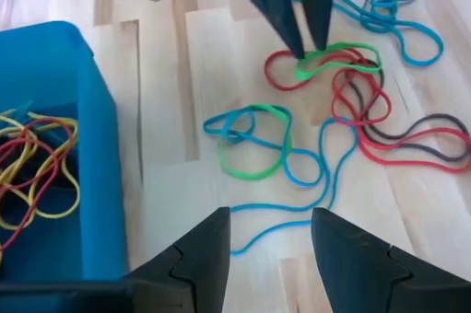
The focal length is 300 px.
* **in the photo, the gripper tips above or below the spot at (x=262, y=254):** Above
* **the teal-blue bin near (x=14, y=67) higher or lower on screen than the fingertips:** Higher
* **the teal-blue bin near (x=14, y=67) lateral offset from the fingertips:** Left 6.7 in
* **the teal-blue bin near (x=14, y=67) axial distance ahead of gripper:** 4.7 in
